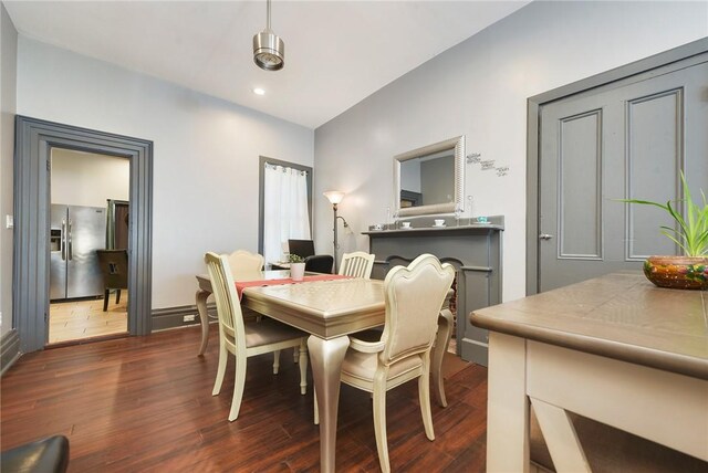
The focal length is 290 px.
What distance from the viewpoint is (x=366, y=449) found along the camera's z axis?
1.43 meters

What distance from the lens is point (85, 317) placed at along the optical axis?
390 cm

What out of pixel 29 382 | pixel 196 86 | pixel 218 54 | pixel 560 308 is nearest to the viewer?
pixel 560 308

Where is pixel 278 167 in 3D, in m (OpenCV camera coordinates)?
(-1.16, -1.06, 4.41)

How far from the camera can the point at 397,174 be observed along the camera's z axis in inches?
134

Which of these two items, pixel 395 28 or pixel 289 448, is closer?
pixel 289 448

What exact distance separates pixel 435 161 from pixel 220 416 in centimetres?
283

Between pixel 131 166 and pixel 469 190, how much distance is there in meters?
3.65

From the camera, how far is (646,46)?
184cm

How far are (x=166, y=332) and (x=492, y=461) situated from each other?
12.2ft

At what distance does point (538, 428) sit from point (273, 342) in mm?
1465

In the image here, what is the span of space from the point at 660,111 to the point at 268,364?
3335 millimetres

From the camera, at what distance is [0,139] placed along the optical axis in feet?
7.59

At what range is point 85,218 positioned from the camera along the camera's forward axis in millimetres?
5141

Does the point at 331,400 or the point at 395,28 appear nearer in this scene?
the point at 331,400

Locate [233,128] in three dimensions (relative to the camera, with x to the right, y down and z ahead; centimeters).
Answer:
(-165, -148, 397)

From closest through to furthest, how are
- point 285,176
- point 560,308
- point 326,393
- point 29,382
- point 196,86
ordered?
point 560,308 → point 326,393 → point 29,382 → point 196,86 → point 285,176

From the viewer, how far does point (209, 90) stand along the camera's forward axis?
3.65 metres

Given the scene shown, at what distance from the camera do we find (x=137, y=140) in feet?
10.7

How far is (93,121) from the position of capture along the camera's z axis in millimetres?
3037

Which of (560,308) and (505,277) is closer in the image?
(560,308)

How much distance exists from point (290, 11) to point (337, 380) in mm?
2792

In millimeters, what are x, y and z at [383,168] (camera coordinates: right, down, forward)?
(369, -857, 3645)
